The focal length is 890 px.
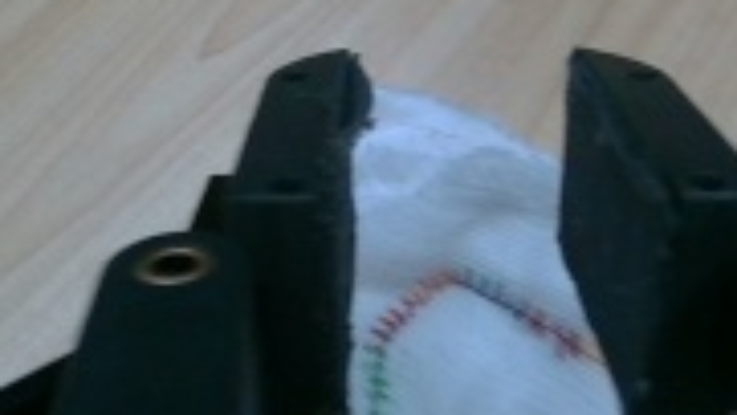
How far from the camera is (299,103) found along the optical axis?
9.7 cm

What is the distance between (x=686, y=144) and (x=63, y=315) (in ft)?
0.413

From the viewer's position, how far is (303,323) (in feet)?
0.268

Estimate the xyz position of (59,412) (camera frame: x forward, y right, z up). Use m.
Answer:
(0.061, -0.021, -0.014)

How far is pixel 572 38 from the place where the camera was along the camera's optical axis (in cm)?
19.5

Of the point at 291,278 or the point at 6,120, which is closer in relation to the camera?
the point at 291,278

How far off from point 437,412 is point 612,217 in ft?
0.241

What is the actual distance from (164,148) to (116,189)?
0.013 meters

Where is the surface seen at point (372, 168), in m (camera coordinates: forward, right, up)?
(0.178, 0.001, 0.008)

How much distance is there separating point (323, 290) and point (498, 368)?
0.276 ft

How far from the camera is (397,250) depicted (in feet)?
0.556

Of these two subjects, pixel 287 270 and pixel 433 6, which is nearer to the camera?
pixel 287 270

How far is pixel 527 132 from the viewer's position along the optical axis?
184mm

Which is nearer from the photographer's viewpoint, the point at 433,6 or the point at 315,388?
the point at 315,388

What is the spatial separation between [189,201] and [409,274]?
4.8cm

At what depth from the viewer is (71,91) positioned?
0.196m

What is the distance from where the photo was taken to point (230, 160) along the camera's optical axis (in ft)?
0.606

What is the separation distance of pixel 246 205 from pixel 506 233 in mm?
97

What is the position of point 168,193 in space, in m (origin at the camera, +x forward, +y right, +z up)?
(0.182, -0.040, 0.003)

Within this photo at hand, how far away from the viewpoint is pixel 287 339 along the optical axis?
82 millimetres

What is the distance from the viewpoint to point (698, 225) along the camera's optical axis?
77mm
